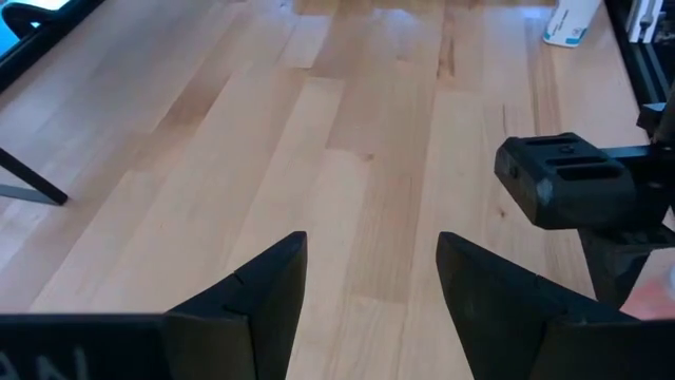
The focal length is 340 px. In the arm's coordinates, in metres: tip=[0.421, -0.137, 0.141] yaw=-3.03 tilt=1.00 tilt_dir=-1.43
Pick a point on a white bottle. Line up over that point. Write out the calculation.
White bottle: pixel (567, 15)
Going straight down, the gripper lands at: (366, 354)
Gap right in the picture ~ 0.223 m
Gap up in the picture ~ 0.310 m
Picture right, in the arm's axes = (cos(yaw), sin(yaw)) = (cos(-3.03), sin(-3.03)) = (-0.994, -0.111)
Picture up, in the arm's axes = (-sin(yaw), cos(yaw)) = (0.111, -0.994)
Move = gap right * picture right + gap up * picture up = 0.223 * (-0.994, -0.111) + 0.310 * (0.111, -0.994) = (-0.187, -0.333) m
Target = tip + move = (0.421, -0.137) + (-0.187, -0.333) = (0.234, -0.470) m
Distance to move = sqrt((-0.187)**2 + (-0.333)**2) = 0.382 m
Lined up already (within 0.02 m)? 0.382 >= 0.02, so no
